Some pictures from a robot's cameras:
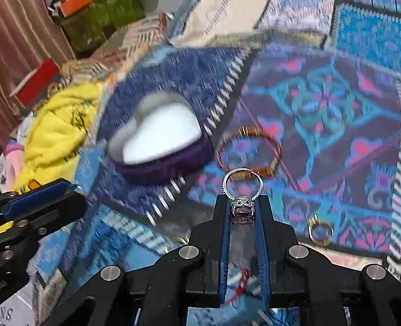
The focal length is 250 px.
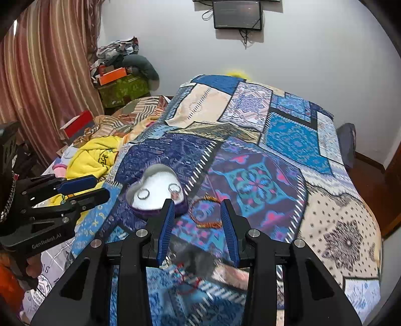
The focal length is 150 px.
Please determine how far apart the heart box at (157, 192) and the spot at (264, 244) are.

about 20.5 cm

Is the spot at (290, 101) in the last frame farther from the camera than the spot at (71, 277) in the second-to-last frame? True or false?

true

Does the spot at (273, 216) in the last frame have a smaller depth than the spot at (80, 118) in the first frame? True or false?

true

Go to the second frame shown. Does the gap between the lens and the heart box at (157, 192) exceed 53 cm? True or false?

false

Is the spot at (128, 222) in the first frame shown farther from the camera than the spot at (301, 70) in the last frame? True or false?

false

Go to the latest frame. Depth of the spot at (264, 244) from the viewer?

about 6.7 cm

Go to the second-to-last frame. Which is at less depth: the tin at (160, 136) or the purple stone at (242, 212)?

the purple stone

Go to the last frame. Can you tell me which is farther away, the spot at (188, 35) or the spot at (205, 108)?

the spot at (188, 35)

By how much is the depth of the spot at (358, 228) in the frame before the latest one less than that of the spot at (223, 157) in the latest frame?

13.5 cm

